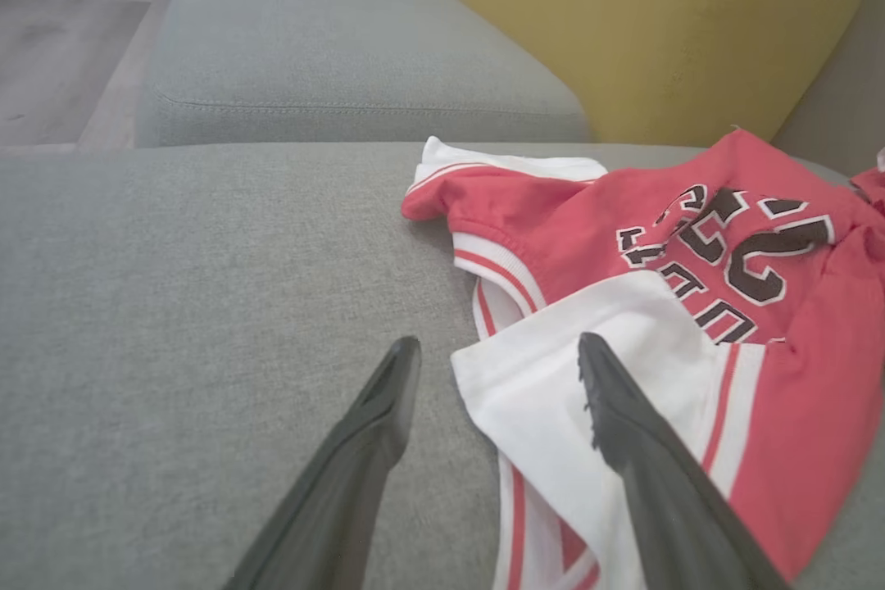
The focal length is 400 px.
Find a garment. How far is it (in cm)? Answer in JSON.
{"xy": [811, 273], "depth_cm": 20.9}
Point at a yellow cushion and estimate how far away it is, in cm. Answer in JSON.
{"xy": [680, 68], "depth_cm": 51.2}
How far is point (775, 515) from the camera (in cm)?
13.4
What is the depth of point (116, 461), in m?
0.12
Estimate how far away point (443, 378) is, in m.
0.16
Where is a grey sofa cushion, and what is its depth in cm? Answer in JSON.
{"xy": [276, 70], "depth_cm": 40.4}
